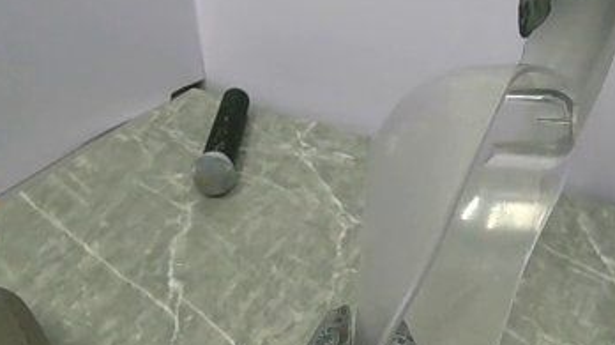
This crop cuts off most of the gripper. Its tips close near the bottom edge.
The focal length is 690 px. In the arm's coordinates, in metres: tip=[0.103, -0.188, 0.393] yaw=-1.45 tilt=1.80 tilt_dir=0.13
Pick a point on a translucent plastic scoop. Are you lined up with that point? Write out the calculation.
Translucent plastic scoop: at (470, 153)
Spot straight below the gripper: (373, 329)
Offset right in the image ≈ 0.020 m
Offset up in the image ≈ 0.022 m
Image right, in the arm's axes = (cos(yaw), sin(yaw)) = (cos(-1.45), sin(-1.45)) = (0.121, -0.993)
Image up, in the arm's axes = (-sin(yaw), cos(yaw)) = (0.993, 0.121)
Move = offset right × image right + offset up × image up = 0.020 × (0.121, -0.993) + 0.022 × (0.993, 0.121) = (0.024, -0.017) m
Goal = tip + move = (0.103, -0.188) + (0.024, -0.017) = (0.127, -0.205) m
Distance to move = √(0.024² + (-0.017)²) = 0.029 m
Lined up (within 0.02 m)? 0.029 ≥ 0.02, so no
